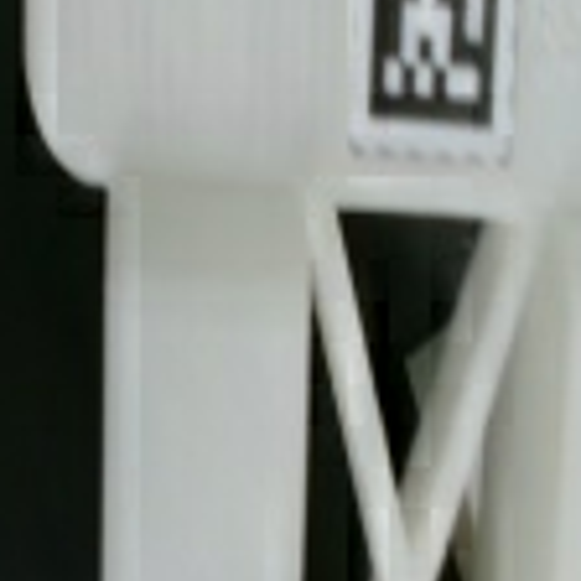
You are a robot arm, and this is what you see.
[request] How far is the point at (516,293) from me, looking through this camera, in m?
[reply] Around 0.134 metres
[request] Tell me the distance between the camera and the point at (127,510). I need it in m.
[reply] Around 0.117 metres
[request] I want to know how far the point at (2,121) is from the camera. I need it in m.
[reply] Around 0.207 metres
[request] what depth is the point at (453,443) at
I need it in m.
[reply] Around 0.134 metres
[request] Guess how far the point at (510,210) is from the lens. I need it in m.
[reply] Around 0.133 metres
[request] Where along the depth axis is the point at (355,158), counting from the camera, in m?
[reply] Around 0.128 metres
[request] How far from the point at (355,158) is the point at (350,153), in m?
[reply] Around 0.001 metres
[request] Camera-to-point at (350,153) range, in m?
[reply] Around 0.128 metres
